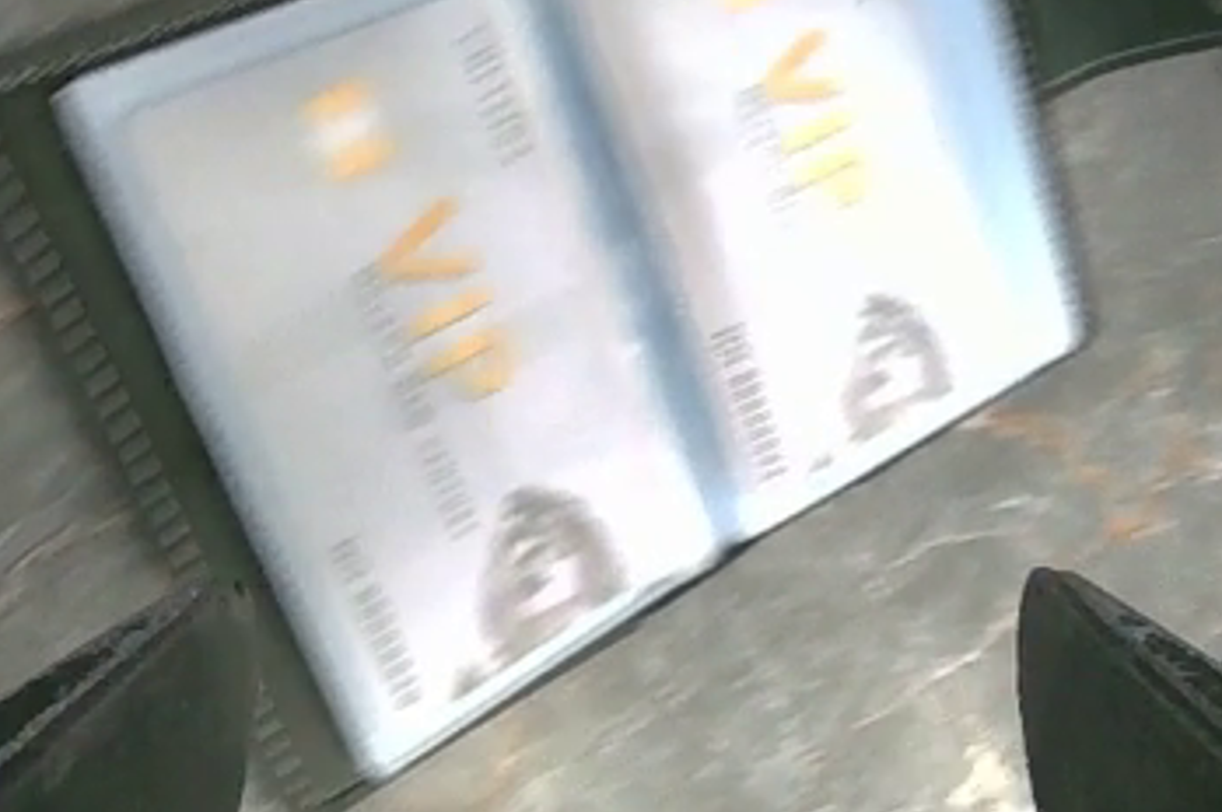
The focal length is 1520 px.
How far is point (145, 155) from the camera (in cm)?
17.8
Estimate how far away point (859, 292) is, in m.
0.230
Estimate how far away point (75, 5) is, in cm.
17.9
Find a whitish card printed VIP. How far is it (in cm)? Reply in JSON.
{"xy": [344, 190], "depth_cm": 18.8}
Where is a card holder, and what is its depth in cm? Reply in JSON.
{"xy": [530, 218], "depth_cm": 20.1}
